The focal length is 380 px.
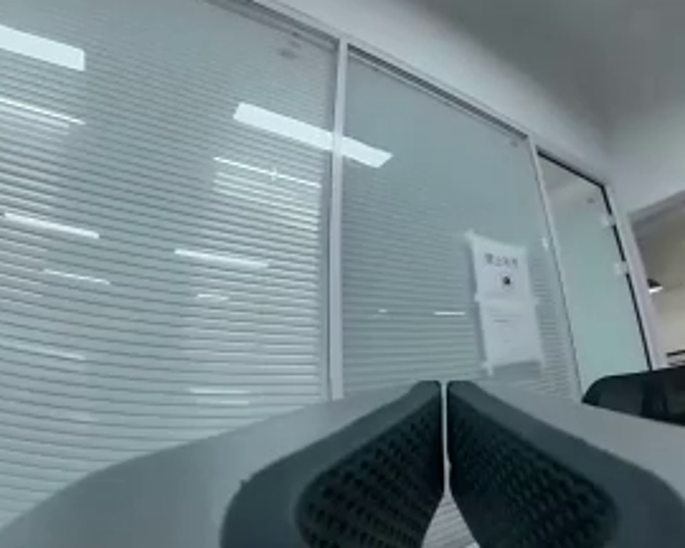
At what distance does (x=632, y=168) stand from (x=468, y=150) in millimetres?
1541

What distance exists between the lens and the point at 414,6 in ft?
4.873

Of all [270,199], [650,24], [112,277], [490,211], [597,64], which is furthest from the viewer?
[597,64]

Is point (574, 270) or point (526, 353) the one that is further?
point (574, 270)

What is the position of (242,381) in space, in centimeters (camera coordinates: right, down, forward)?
(-21.2, 22.7, 83.5)

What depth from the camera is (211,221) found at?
88.7 cm

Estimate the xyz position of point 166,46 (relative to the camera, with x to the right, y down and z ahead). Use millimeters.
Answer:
(-502, -574, 915)

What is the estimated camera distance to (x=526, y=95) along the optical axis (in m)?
1.774

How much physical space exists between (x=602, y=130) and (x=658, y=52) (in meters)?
0.758

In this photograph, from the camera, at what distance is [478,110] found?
1486 millimetres

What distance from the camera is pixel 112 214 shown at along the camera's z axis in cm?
78.8

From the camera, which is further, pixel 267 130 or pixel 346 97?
pixel 346 97

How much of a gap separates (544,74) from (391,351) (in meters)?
2.082

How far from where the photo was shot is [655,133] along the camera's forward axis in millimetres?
1852

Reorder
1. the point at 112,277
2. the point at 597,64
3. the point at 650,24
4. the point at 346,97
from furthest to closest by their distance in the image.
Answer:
the point at 597,64
the point at 650,24
the point at 346,97
the point at 112,277

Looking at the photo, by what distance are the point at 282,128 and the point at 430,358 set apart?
0.763 metres

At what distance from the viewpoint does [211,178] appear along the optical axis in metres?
0.908

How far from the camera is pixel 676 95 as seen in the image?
172.5 centimetres

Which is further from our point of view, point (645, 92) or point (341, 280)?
point (645, 92)

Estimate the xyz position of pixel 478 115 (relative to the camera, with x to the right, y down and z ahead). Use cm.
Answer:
(57.8, -69.3, 150.3)

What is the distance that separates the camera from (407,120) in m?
1.277

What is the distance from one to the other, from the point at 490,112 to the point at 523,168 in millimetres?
310

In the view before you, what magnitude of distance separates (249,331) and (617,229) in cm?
222.8
